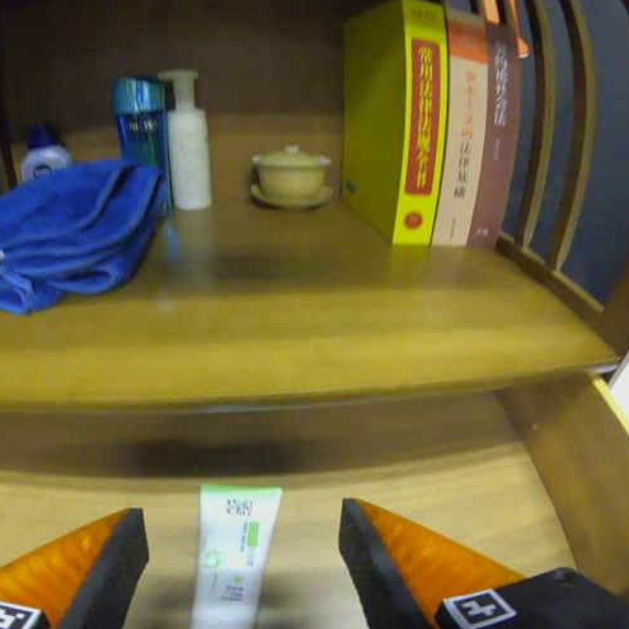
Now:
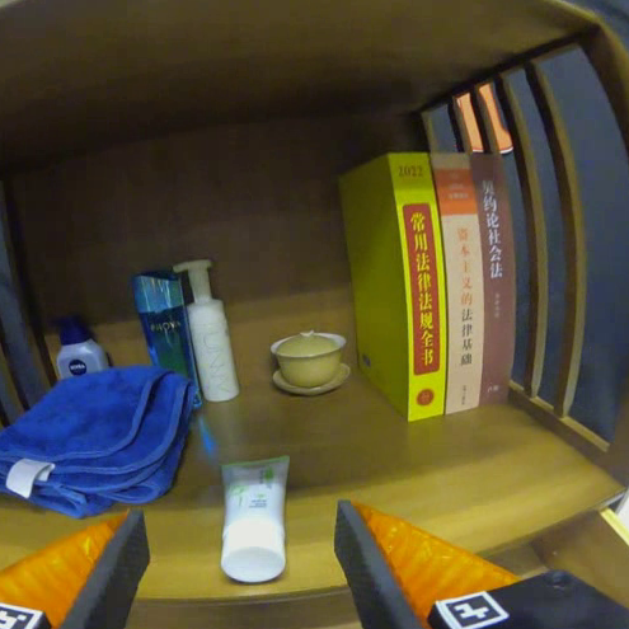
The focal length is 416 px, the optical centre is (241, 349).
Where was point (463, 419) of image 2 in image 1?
[449, 253]
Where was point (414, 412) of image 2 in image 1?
[400, 234]
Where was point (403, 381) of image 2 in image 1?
[391, 202]
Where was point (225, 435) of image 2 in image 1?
[194, 239]
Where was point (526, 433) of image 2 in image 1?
[516, 279]
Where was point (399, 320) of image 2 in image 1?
[394, 141]
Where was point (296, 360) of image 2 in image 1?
[279, 170]
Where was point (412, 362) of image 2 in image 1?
[403, 182]
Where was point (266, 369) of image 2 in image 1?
[243, 183]
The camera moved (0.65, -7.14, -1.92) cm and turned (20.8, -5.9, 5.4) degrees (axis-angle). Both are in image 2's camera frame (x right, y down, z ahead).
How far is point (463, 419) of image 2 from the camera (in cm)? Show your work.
Match in image 1: (449, 253)
Lens distortion: too large to triangulate
Estimated depth ≈ 34.8 cm
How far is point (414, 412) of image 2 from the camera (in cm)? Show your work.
Match in image 1: (400, 234)
Lens distortion: too large to triangulate
Estimated depth ≈ 36.5 cm
